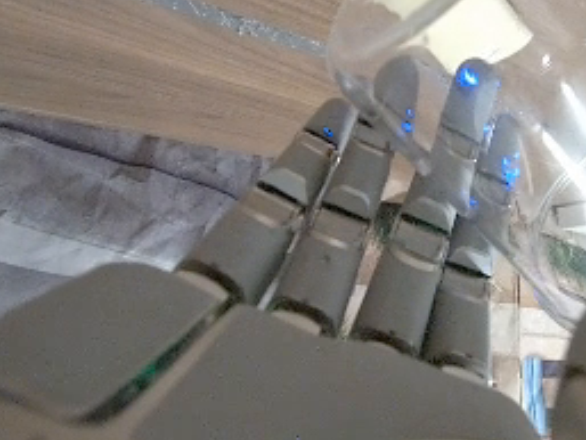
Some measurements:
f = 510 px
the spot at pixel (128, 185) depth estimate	591 millimetres.
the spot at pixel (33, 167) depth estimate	556 millimetres.
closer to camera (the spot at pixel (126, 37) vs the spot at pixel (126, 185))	The spot at pixel (126, 37).
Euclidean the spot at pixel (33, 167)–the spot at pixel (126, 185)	79 millimetres.
